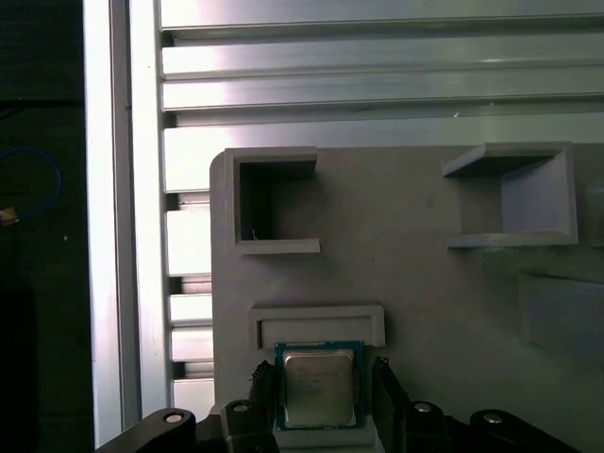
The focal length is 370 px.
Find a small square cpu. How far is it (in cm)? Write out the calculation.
Location: (322, 398)
Edge pixels: (318, 344), (320, 428)
Apparent size = sqrt((320 - 318)^2 + (428 - 344)^2) = 84 px
Real size: about 3.5 cm
Distance from the camera = focal length * real size / apparent size = 370 * 3.5 / 84 = 15.4 cm
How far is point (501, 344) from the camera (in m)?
0.171
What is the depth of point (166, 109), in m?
0.180
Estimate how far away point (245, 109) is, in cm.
18.1
